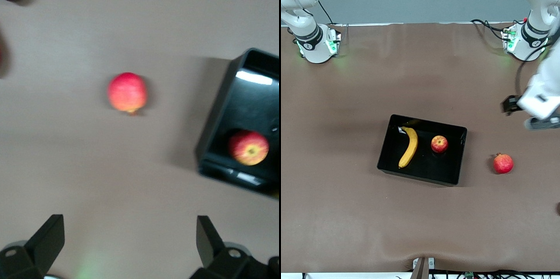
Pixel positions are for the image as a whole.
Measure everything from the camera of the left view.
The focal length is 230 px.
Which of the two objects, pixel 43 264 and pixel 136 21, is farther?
pixel 136 21

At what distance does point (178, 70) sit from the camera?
18.84 inches

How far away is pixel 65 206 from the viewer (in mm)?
584

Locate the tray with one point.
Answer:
(219, 125)

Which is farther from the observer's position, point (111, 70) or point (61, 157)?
point (61, 157)

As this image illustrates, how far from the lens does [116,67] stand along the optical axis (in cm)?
48.6

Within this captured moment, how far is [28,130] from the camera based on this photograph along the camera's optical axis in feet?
1.76

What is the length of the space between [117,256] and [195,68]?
522mm

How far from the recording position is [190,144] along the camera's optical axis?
518 mm

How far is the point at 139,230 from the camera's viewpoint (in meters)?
0.59

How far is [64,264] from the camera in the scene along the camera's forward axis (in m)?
0.63

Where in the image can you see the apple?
(250, 147)

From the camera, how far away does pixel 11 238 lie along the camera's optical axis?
0.62 m

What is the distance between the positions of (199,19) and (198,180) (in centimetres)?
35.3

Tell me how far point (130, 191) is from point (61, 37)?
0.38 metres

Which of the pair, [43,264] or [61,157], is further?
[61,157]

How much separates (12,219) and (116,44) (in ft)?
1.71

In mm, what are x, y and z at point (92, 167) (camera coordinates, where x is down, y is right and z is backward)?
(69, -115, -550)

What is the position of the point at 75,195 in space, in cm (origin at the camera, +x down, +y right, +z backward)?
(14.3, -16.3, -57.3)
